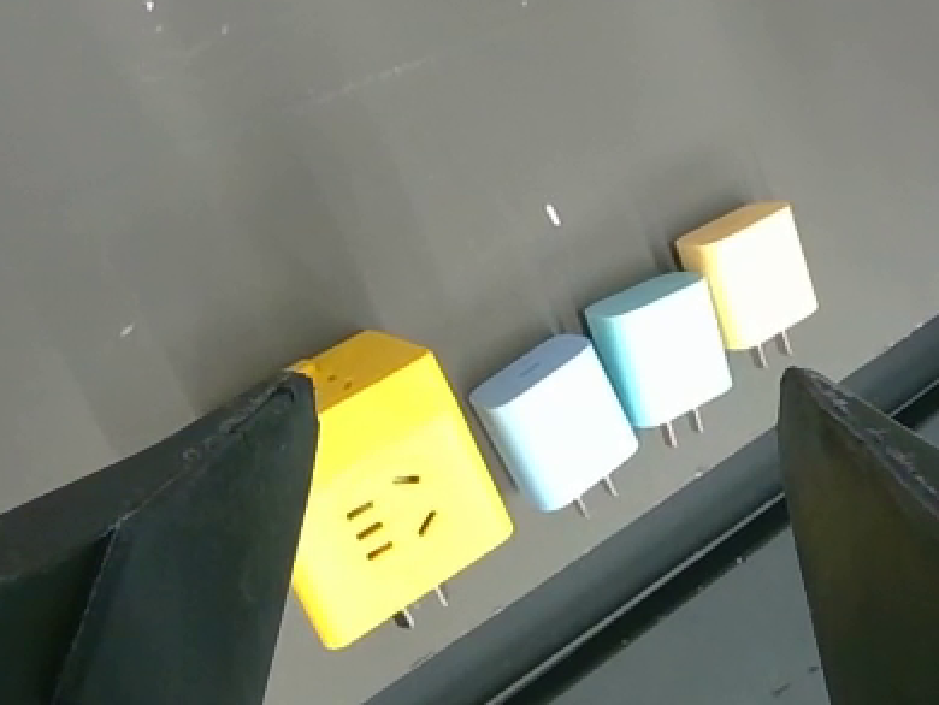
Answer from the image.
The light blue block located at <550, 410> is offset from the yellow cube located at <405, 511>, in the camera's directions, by 4 cm right, 2 cm up and 6 cm forward.
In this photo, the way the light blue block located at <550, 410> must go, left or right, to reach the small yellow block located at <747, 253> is right.
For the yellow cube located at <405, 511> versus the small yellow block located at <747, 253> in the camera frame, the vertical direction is down.
